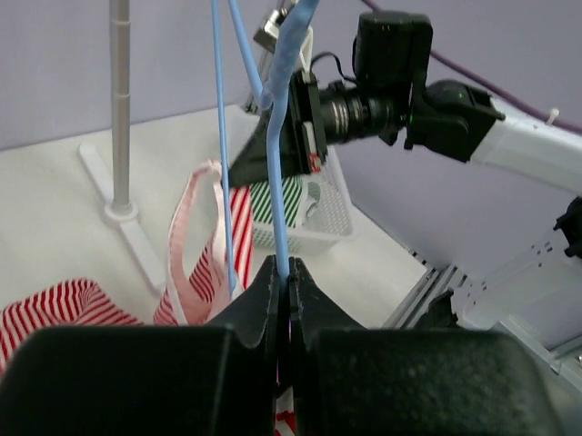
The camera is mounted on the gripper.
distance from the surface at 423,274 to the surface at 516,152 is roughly 523 mm
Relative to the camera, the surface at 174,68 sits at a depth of 799 mm.
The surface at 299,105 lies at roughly 336 mm from the camera.
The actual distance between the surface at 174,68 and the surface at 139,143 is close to 190 mm.
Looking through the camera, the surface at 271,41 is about 347 mm away.
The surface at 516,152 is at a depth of 349 mm.
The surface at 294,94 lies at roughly 331 mm from the camera.
